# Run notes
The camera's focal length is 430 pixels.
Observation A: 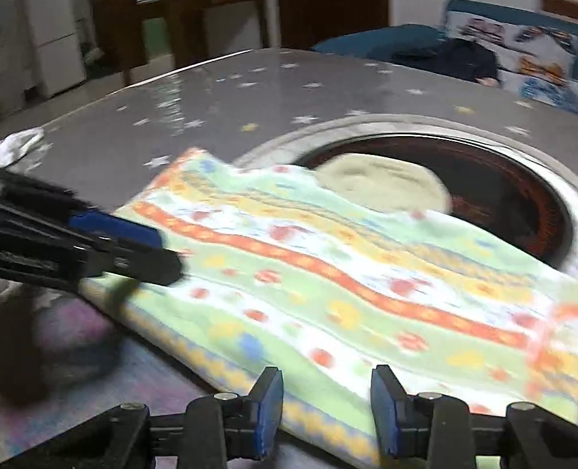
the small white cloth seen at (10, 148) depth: 48.5 centimetres
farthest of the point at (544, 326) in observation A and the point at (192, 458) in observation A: The point at (544, 326) in observation A
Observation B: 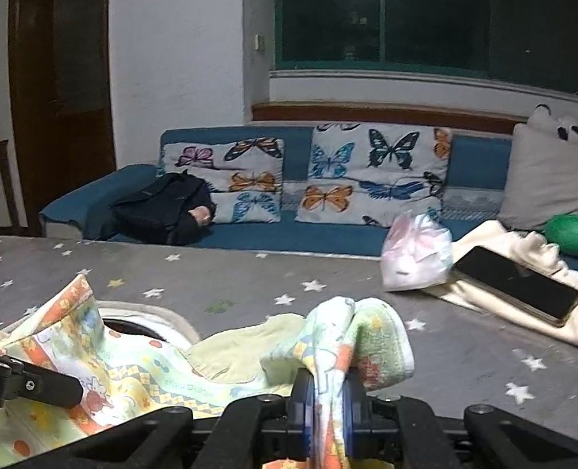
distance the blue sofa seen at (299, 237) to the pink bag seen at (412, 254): 112.8 centimetres
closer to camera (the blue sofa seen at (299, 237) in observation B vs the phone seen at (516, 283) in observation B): The phone
